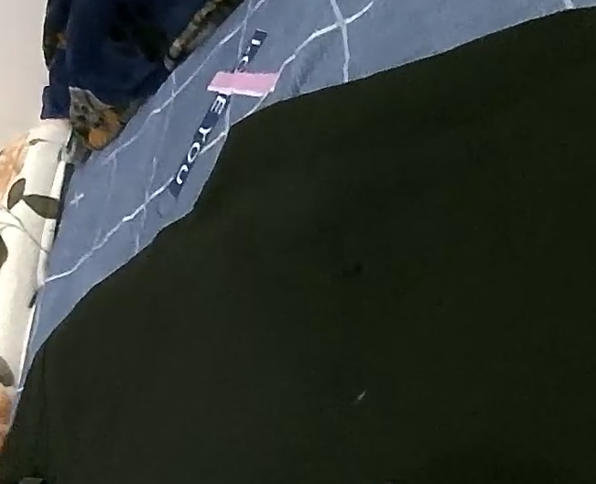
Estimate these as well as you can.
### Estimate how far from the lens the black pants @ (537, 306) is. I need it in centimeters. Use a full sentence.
The range from the camera to the black pants @ (537, 306) is 14.9 centimeters.

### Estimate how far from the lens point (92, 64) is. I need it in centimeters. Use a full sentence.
The range from the camera to point (92, 64) is 57.6 centimeters.

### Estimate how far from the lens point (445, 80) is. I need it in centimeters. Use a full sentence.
The range from the camera to point (445, 80) is 21.1 centimeters.

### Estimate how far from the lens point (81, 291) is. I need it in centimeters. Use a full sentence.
The range from the camera to point (81, 291) is 53.9 centimeters.

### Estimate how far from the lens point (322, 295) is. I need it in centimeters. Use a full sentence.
The range from the camera to point (322, 295) is 22.1 centimeters.

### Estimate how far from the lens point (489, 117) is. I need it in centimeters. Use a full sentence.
The range from the camera to point (489, 117) is 18.9 centimeters.

